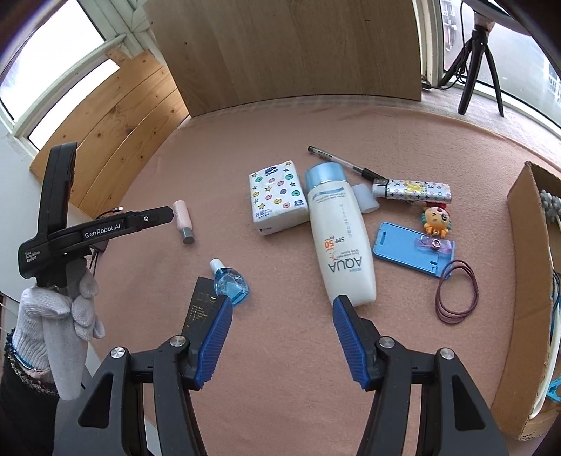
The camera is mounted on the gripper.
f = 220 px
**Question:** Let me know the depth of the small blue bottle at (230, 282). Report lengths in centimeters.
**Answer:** approx. 19.8cm

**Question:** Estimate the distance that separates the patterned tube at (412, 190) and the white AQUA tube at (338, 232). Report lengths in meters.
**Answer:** approx. 0.085m

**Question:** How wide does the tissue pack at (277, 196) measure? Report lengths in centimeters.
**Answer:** approx. 5.3cm

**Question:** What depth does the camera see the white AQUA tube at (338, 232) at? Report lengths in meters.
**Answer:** approx. 0.173m

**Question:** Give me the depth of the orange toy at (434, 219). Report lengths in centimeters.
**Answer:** approx. 15.7cm

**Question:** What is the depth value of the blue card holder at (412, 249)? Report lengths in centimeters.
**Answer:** approx. 16.7cm

